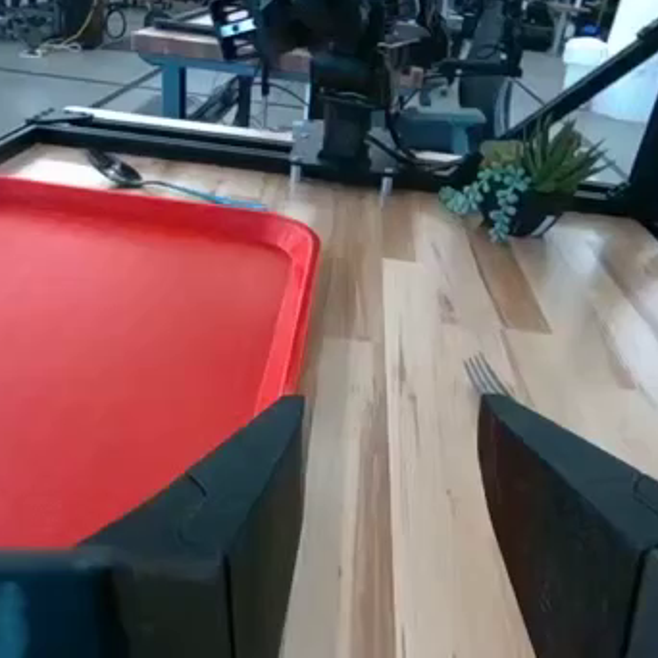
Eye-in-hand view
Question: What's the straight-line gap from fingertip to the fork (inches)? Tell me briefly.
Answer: Something like 13.0 in.

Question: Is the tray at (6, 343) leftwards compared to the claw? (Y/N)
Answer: Y

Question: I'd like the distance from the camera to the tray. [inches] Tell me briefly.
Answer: 15.5 in or so.

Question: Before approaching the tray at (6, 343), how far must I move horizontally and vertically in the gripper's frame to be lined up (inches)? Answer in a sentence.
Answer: Go 8.9 in to the left and 3.7 in down.

